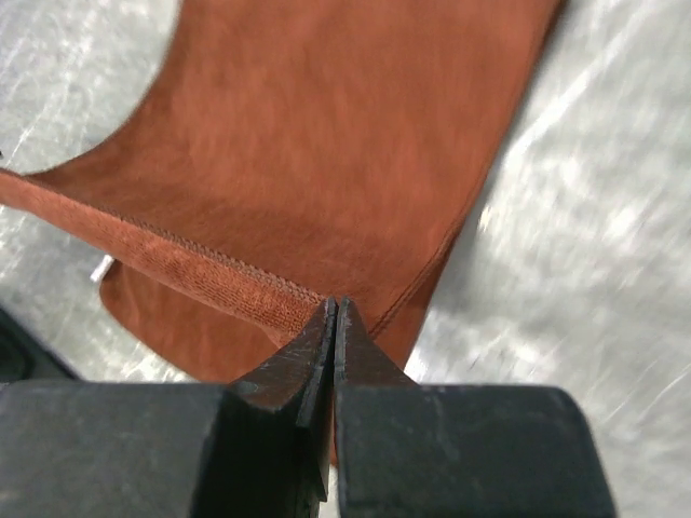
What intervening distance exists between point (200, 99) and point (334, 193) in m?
0.160

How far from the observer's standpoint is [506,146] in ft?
0.821

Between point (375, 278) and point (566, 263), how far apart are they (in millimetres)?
107

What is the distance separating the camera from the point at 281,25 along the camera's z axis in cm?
32.1

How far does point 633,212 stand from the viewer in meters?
0.220

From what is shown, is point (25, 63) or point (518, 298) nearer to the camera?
point (518, 298)

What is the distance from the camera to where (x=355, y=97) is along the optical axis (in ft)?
0.946

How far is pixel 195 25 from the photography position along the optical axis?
36.1 centimetres

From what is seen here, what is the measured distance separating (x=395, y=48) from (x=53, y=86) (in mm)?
401

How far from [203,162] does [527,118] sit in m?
0.244

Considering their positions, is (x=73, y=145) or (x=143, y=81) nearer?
(x=143, y=81)

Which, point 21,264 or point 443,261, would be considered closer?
point 443,261

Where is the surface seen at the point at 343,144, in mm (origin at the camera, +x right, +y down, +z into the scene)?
(-7, -77, 289)

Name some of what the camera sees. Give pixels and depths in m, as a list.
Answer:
- towel [325,141]: 0.295 m

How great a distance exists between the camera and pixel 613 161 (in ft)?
0.742

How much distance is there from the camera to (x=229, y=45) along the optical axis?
0.344 meters

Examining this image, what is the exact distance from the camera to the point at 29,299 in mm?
442

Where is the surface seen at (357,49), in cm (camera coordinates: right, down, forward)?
(0.3, -14.3, 28.9)
